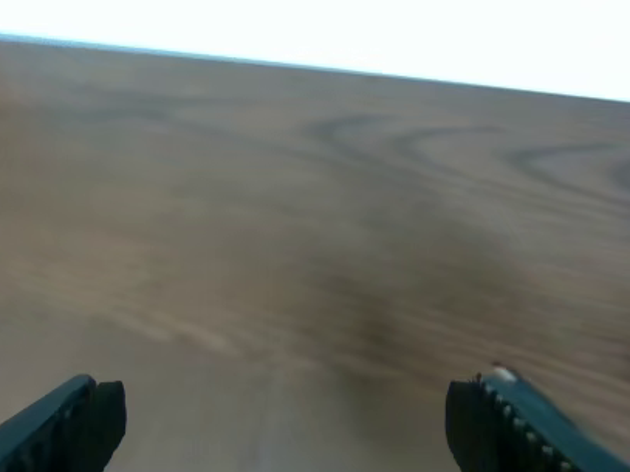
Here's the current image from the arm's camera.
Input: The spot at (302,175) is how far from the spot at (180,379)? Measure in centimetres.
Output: About 22.4 cm.
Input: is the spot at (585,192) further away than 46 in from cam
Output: No.
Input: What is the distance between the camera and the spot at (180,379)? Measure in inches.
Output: About 15.3 in.
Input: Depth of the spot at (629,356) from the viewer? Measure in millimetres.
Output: About 391 mm.
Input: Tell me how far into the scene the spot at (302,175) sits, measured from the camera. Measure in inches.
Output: About 19.6 in.
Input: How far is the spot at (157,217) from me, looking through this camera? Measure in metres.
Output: About 0.474 m.
